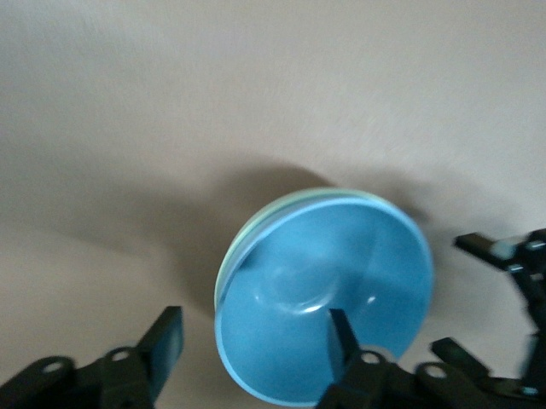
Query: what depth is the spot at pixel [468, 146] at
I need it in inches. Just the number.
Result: 9.4
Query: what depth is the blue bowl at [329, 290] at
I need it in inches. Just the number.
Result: 9.5
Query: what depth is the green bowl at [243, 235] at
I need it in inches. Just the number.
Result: 6.8
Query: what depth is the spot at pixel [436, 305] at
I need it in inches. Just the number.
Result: 11.0
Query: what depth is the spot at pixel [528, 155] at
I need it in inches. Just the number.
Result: 9.7
